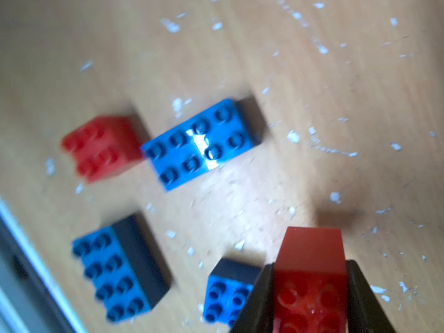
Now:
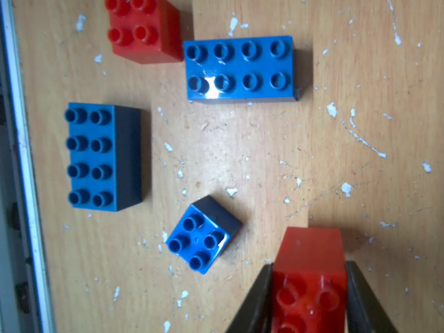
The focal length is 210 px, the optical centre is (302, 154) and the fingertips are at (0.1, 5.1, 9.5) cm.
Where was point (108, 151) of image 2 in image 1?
[122, 265]
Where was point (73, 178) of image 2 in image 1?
[104, 300]
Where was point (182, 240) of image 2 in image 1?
[215, 309]
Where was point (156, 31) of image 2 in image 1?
[114, 149]
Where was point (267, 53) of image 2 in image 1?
[214, 123]
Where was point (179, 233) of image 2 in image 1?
[210, 304]
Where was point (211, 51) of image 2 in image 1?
[168, 143]
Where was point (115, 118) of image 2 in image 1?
[116, 235]
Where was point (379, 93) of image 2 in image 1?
[327, 103]
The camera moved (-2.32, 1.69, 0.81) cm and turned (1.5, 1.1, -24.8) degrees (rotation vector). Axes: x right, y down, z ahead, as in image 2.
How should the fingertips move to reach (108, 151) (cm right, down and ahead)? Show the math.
In image 1: (122, 265)
Lens distortion: small, but non-square pixels can throw off triangulation
Depth by eye ≈ 13.1 cm
Right of the camera = (x - centre x) × depth / focal length = (108 - 302) × 13.1 / 210 = -12.1 cm
Down from the camera = (y - centre y) × depth / focal length = (151 - 154) × 13.1 / 210 = -0.2 cm
Offset = (right, down, depth) - fingertips = (-12.1, -0.2, 13.1) - (0.1, 5.1, 9.5) = (-12.2, -5.3, 3.6) cm
Would closing now pinch that exact spot? no
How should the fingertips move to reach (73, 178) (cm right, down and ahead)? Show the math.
In image 1: (104, 300)
Lens distortion: small, but non-square pixels can throw off triangulation
Depth by eye ≈ 13.0 cm
Right of the camera ≈ -14.3 cm
Down from the camera ≈ 1.4 cm
Offset = (right, down, depth) - fingertips = (-14.3, 1.4, 13.0) - (0.1, 5.1, 9.5) = (-14.4, -3.7, 3.5) cm
Would closing now pinch that exact spot? no
